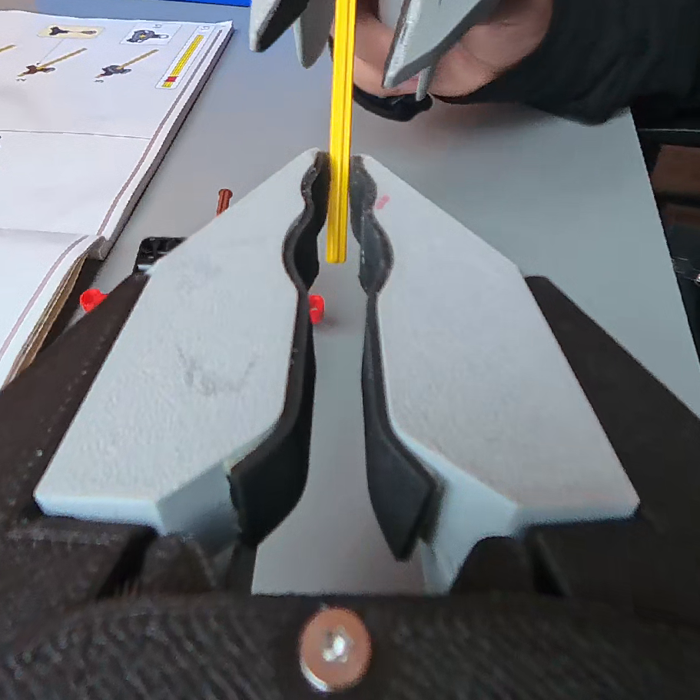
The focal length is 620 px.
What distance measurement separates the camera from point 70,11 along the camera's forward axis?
1.523 feet

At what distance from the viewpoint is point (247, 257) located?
9.8 centimetres

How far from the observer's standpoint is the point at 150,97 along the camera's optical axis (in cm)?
35.3

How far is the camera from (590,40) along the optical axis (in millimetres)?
310

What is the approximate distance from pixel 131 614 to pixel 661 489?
0.176 feet

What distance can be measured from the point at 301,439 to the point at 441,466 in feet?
0.060

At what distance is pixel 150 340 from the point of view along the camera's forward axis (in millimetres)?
85

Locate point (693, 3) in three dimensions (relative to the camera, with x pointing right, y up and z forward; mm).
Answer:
(189, 190, 310)

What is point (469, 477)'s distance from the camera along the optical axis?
0.072 metres

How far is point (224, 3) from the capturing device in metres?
0.471

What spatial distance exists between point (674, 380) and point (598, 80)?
0.612 ft

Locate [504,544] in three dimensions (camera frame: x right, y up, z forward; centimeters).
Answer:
(1.5, -1.8, 6.6)

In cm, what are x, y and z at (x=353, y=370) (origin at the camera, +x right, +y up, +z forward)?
(0.1, -0.5, 23.1)

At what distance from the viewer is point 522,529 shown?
0.225ft

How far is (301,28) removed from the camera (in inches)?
7.76
